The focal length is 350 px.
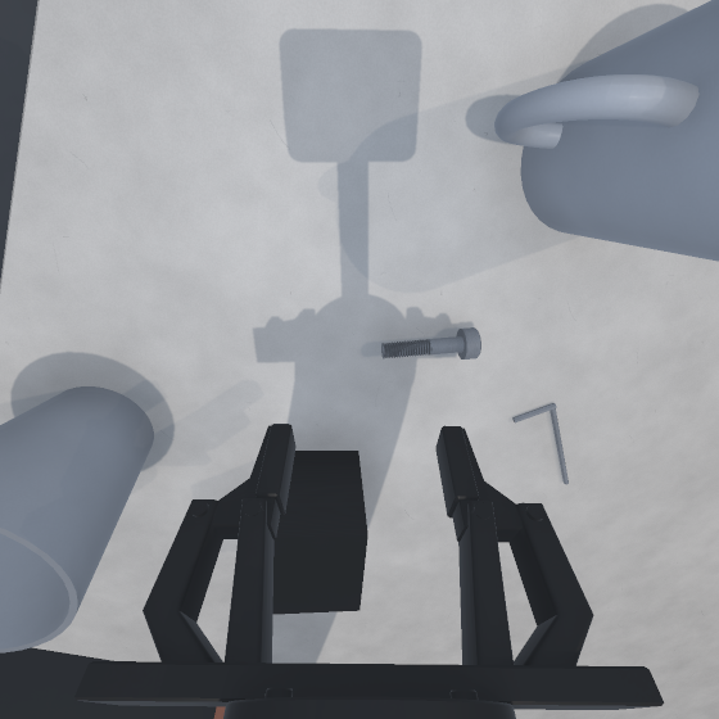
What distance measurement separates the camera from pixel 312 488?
8.68 inches

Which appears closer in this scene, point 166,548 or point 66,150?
point 66,150

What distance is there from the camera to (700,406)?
0.26 meters

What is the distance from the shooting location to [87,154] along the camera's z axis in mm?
167

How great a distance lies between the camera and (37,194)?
0.17 m

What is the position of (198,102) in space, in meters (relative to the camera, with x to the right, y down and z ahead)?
(-0.074, -0.118, 0.161)

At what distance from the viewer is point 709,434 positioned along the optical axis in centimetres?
27.6

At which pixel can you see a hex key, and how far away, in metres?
[556,432], 0.258 metres

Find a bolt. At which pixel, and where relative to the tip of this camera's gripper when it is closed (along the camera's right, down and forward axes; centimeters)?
(460, 344), offset (5.7, -3.7, 8.1)

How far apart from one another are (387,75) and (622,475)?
1.075ft

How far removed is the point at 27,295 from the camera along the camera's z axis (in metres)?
0.19

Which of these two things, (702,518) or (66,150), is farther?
(702,518)

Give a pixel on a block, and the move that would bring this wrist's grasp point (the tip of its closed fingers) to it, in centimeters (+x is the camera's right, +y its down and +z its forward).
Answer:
[321,536], offset (-2.3, 6.8, 6.3)

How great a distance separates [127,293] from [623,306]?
11.64 inches

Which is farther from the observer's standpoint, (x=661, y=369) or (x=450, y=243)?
(x=661, y=369)

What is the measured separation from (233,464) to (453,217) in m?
0.22

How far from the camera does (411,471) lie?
10.58 inches

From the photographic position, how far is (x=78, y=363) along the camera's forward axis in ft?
0.69

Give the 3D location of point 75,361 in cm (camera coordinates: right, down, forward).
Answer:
(-17.0, 0.1, 21.0)

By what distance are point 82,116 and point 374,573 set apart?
36.9 cm

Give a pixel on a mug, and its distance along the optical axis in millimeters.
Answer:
[629,158], 117 millimeters

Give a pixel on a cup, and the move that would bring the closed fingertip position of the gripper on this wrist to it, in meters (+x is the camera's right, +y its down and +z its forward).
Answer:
[62,505], offset (-0.128, 0.034, 0.021)
